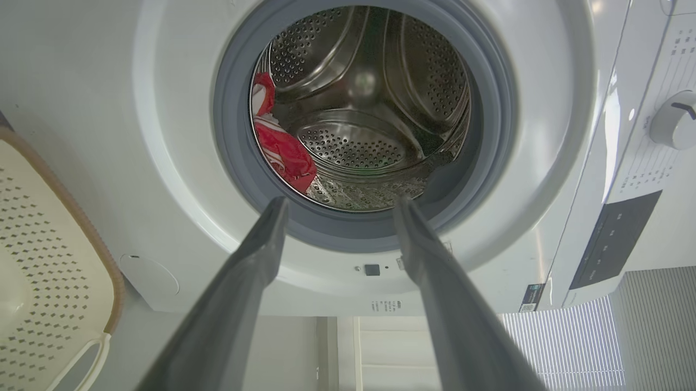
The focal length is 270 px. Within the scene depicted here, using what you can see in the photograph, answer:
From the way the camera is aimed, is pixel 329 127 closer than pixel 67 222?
No

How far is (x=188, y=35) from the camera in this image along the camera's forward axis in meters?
0.275

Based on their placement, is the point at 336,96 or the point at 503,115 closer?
the point at 503,115

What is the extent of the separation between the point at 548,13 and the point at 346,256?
1.215 feet

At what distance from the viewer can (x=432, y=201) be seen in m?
0.389

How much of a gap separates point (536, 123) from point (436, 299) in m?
0.298

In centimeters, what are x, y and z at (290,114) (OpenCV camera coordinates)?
(-14.5, -19.8, 71.2)

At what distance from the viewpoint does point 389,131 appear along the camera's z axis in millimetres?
713

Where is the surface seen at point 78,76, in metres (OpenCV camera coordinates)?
(-0.300, -0.127, 0.289)

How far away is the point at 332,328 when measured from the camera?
1732 mm

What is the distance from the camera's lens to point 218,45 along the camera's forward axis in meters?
0.280

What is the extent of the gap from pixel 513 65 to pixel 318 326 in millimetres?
1741

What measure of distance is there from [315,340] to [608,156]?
5.478ft

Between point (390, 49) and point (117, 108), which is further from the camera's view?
point (390, 49)

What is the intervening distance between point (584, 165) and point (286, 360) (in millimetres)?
1295

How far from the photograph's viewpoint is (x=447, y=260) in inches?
2.96

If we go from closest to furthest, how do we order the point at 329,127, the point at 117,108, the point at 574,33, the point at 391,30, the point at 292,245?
the point at 574,33 < the point at 117,108 < the point at 292,245 < the point at 391,30 < the point at 329,127

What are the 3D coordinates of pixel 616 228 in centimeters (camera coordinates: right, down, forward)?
(35.4, 5.2, 33.6)

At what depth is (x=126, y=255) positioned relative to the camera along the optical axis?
0.445 m

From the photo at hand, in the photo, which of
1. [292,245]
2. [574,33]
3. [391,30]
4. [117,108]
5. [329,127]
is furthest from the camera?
[329,127]

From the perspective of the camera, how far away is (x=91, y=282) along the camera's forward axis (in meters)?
0.348

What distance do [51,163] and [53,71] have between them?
0.145 m

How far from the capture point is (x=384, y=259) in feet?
1.348
